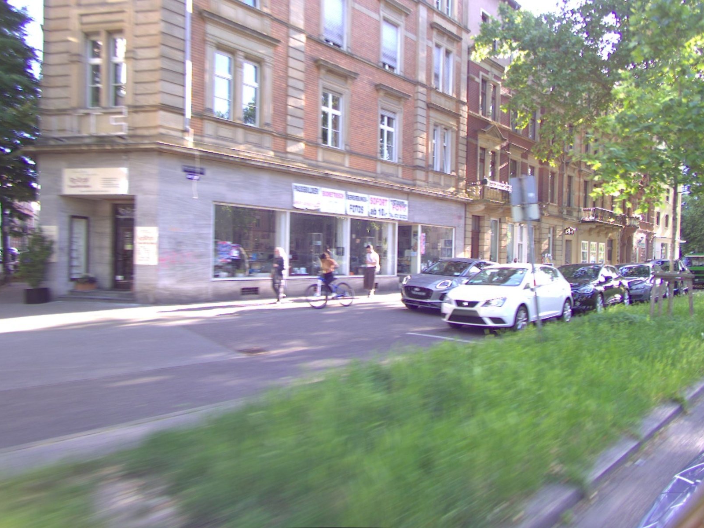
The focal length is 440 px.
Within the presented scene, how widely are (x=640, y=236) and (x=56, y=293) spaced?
4626 cm

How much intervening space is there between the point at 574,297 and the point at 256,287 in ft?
29.9

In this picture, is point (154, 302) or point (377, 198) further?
point (377, 198)

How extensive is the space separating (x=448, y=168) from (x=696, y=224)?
3102 inches

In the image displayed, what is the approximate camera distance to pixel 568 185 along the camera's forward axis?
30.9 meters

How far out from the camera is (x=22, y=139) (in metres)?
14.1

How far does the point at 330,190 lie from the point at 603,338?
35.6 feet

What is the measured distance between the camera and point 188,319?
32.0ft

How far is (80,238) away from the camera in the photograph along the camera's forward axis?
43.0ft

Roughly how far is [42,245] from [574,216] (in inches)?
1231

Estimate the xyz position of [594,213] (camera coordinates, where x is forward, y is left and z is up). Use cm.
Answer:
(3331, -1816, 365)

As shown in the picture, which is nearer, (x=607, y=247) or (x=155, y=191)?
(x=155, y=191)

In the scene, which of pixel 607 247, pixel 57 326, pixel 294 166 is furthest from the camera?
pixel 607 247

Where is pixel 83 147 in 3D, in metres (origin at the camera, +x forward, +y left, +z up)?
(11.61, 7.29, 3.05)

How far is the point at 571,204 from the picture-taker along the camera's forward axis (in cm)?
3128

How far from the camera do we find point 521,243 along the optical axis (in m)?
27.5

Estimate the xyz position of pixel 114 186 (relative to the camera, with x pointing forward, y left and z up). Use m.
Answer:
(11.86, 6.57, 2.05)

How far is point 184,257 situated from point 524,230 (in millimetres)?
21592

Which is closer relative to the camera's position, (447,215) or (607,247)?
(447,215)

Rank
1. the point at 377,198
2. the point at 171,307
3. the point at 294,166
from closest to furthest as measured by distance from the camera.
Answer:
the point at 171,307, the point at 294,166, the point at 377,198

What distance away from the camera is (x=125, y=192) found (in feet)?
38.8

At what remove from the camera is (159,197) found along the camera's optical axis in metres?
11.7

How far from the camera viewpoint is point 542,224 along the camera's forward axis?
2814 centimetres
